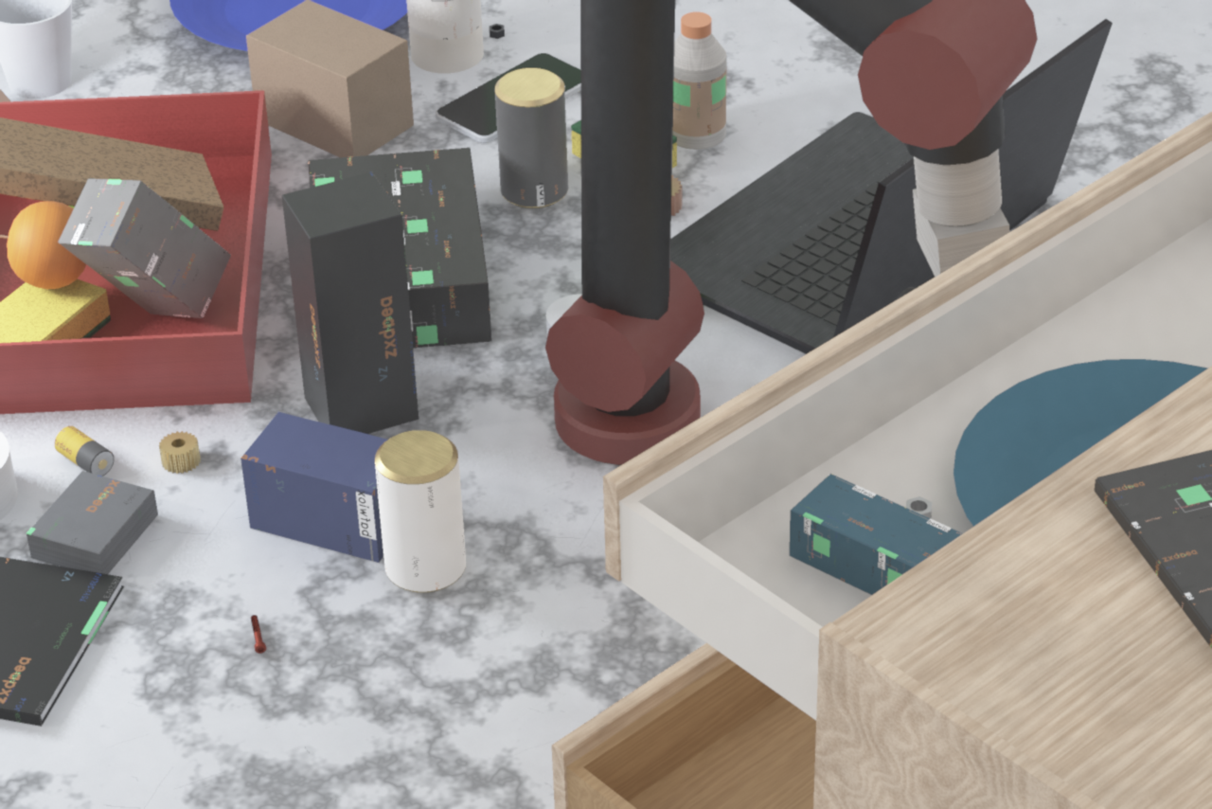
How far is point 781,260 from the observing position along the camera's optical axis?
8.545 ft

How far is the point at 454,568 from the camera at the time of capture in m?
2.267

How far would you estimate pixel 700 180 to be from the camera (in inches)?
107.75

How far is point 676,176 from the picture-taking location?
2.743m

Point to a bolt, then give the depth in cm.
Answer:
(258,636), 222.6 cm

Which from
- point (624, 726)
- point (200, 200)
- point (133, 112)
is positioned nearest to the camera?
point (624, 726)

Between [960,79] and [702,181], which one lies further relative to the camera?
[702,181]

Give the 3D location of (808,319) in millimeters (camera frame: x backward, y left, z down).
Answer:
(-2533, -182, -76)

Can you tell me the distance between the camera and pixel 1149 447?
167.4 centimetres

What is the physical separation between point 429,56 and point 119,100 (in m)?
0.338

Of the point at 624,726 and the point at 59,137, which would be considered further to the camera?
the point at 59,137

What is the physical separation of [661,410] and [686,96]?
465 mm

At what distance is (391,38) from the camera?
2768 millimetres

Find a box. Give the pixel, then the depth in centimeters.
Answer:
(315,485), 227.7 centimeters

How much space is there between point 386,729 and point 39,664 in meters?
0.284

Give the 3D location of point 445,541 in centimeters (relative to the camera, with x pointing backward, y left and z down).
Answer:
(-224.3, 12.8, 10.9)

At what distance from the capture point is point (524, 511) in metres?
2.351

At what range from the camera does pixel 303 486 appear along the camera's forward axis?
2.284 m

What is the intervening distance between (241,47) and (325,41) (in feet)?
0.572
